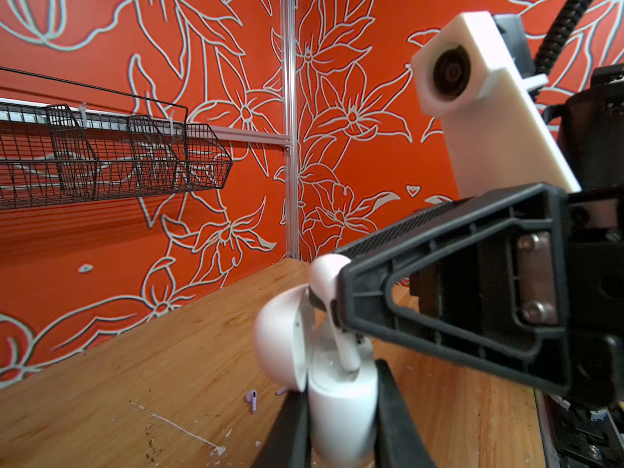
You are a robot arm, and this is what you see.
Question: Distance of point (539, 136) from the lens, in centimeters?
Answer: 9.7 centimeters

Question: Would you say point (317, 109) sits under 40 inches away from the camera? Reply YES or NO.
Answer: YES

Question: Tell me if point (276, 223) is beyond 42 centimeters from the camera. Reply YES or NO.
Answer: YES

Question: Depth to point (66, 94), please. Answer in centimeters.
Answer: 48.3 centimeters

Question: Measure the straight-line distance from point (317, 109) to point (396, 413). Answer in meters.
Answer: 0.906 meters

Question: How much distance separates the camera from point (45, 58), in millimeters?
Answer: 458 millimeters

